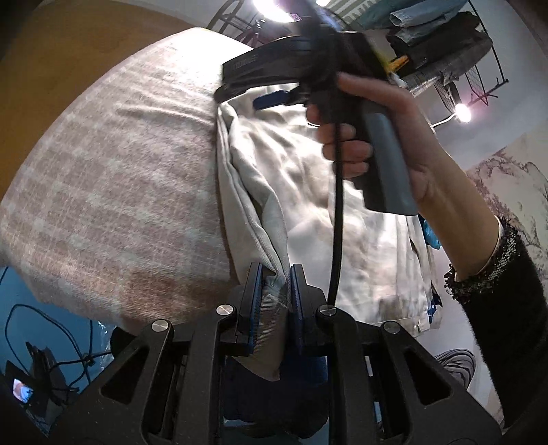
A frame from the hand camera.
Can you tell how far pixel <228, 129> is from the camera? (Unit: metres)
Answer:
0.238
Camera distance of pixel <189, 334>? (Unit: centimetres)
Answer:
6.6
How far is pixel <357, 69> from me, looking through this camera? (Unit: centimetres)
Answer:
11.8
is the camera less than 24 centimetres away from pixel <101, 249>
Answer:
yes
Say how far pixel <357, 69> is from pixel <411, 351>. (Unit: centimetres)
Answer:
16.9
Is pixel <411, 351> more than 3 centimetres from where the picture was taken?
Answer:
yes
